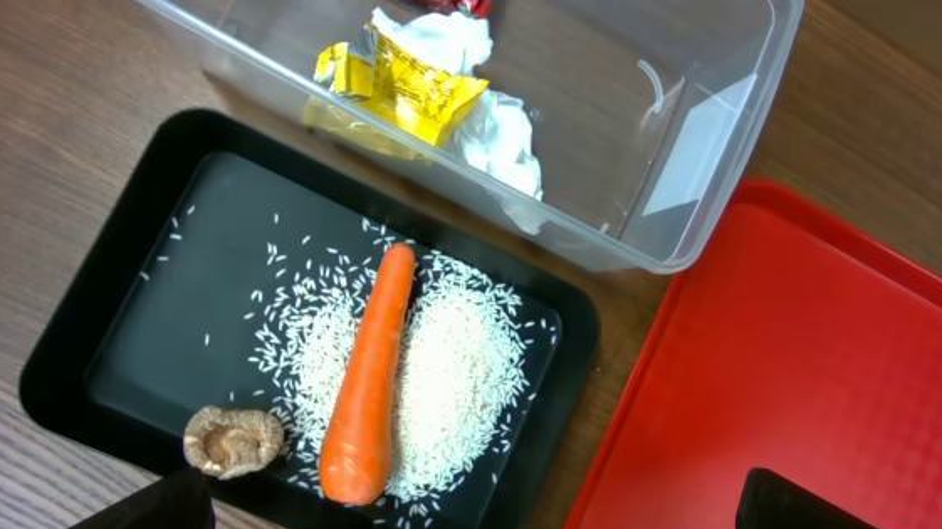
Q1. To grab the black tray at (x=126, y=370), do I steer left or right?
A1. left

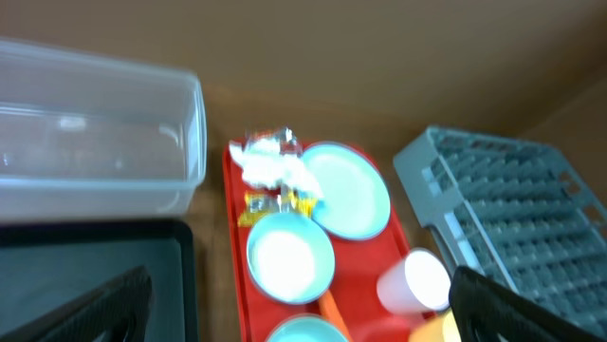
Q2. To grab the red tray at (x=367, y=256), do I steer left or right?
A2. right

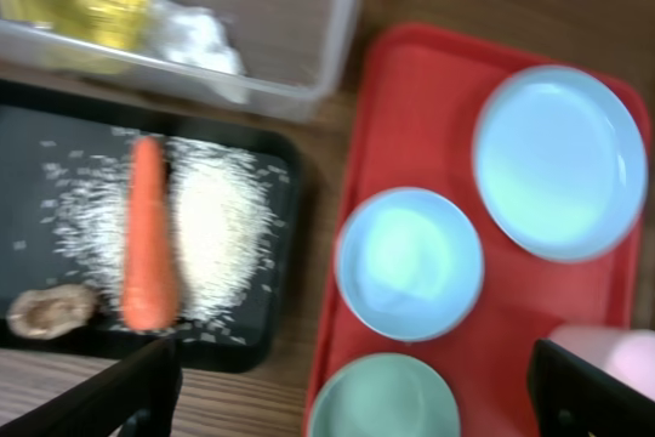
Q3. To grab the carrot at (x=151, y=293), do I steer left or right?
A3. left

